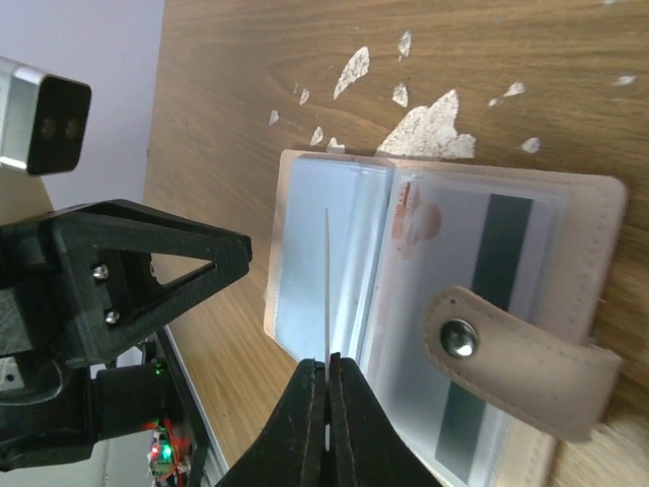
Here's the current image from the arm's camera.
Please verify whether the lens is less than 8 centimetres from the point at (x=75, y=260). Nope
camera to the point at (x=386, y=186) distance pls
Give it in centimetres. 15.2 centimetres
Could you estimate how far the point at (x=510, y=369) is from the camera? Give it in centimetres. 8.8 centimetres
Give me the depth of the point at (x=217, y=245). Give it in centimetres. 18.2 centimetres
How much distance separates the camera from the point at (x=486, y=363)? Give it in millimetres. 91 millimetres
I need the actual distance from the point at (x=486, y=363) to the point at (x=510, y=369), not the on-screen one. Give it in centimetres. 0.5 centimetres
